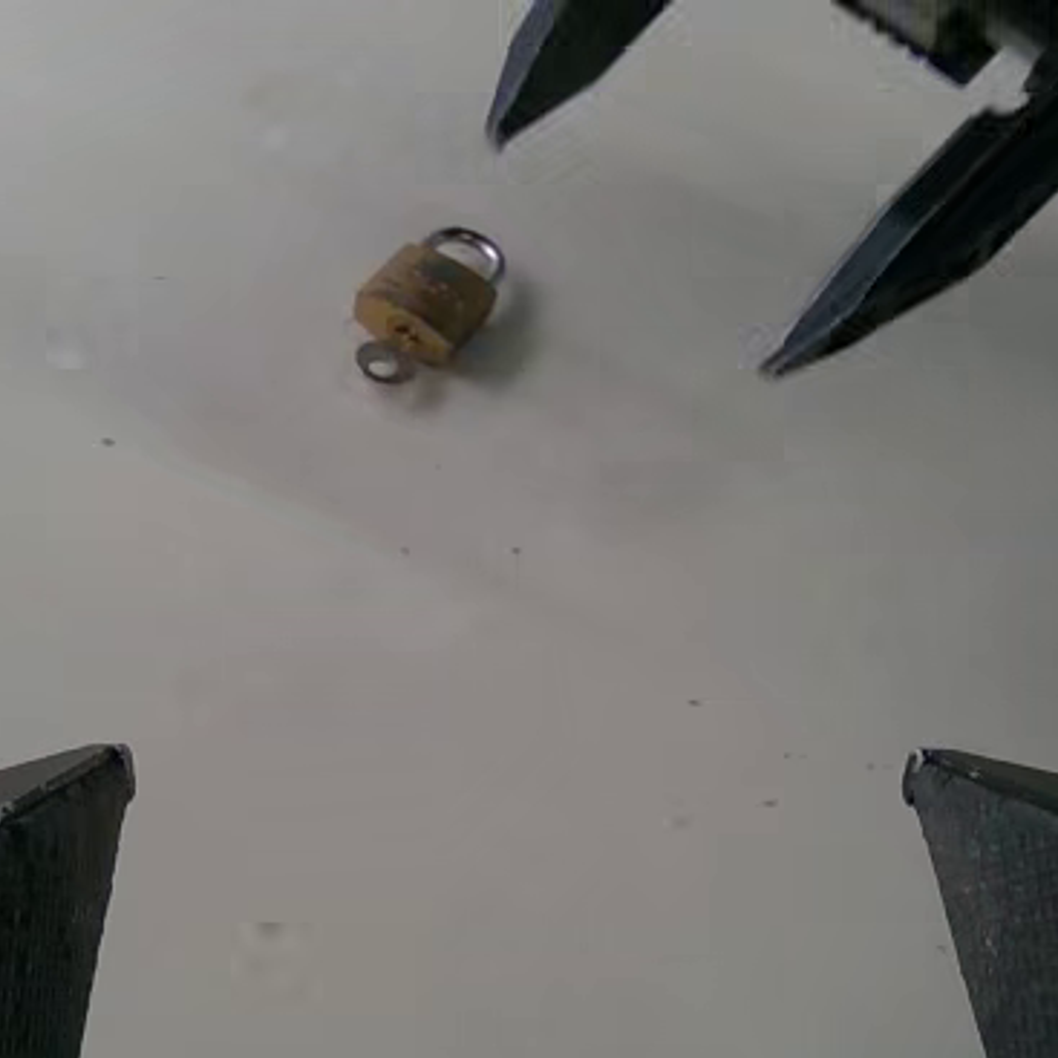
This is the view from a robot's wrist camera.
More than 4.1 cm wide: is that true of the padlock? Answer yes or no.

No

